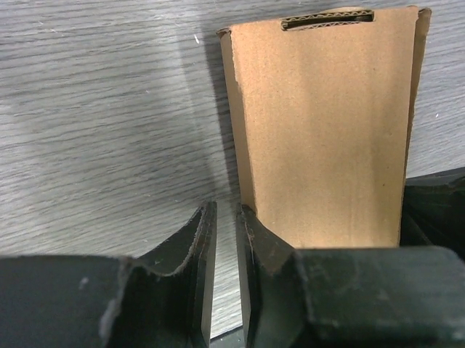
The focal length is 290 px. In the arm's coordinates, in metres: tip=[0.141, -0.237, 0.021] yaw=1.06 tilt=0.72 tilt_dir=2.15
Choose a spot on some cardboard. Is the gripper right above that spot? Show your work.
Cardboard: at (322, 83)
Going straight down, the gripper lands at: (220, 204)
Offset right in the image: about 0.033 m
Offset up in the image: about 0.062 m
Image right, in the arm's axes = (cos(yaw), sin(yaw)) = (cos(1.06), sin(1.06)) = (0.489, 0.872)
Image up, in the arm's axes = (-sin(yaw), cos(yaw)) = (-0.872, 0.489)
Move = offset right * image right + offset up * image up = 0.033 * (0.489, 0.872) + 0.062 * (-0.872, 0.489) = (-0.038, 0.059) m
Target = tip + move = (0.141, -0.237) + (-0.038, 0.059) = (0.103, -0.178) m
Length of the move = sqrt((-0.038)^2 + 0.059^2) = 0.070 m
Lined up (within 0.02 m)? 0.070 >= 0.02, so no
